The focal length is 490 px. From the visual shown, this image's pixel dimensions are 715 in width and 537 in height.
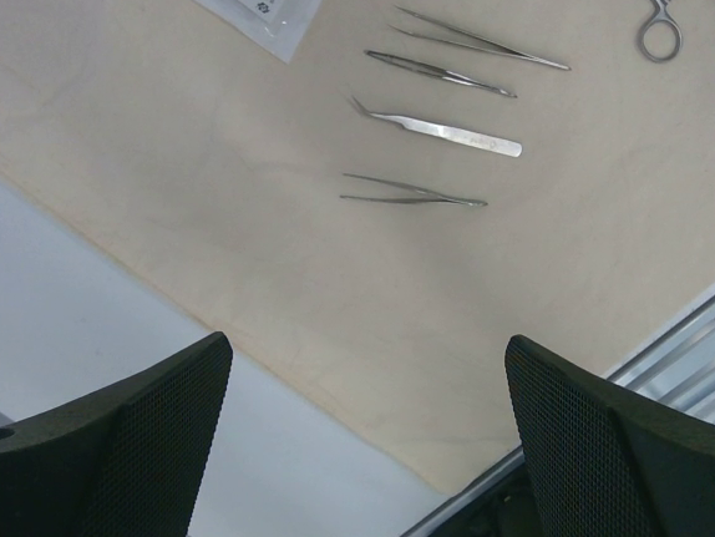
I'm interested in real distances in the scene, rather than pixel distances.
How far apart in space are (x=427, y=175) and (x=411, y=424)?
0.692 ft

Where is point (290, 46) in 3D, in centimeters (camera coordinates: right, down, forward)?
(-4.3, -14.4, 31.7)

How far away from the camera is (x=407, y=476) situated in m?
0.432

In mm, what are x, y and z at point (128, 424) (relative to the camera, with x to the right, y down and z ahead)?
(-41, 28, 88)

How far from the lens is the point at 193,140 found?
342 millimetres

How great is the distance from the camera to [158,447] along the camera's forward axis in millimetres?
99

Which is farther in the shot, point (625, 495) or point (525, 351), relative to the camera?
point (525, 351)

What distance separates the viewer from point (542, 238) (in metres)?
0.349

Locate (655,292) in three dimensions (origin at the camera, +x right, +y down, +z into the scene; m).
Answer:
(0.224, 0.018, 0.356)

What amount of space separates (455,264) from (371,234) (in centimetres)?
6.6

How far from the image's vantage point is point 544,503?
0.113m

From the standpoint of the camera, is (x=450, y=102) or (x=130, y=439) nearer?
(x=130, y=439)

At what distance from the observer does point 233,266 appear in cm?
37.2

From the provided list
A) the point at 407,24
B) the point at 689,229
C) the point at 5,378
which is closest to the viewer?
the point at 407,24

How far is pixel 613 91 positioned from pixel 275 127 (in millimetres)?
225

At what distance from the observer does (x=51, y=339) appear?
40.9 cm

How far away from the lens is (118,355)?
410 mm

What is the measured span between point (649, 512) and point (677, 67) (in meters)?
0.328

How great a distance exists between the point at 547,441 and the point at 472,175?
251mm

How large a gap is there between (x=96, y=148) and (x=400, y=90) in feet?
0.714

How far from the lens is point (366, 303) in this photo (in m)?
0.376

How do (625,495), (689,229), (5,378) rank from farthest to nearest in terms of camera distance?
1. (5,378)
2. (689,229)
3. (625,495)

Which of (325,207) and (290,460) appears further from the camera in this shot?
(290,460)
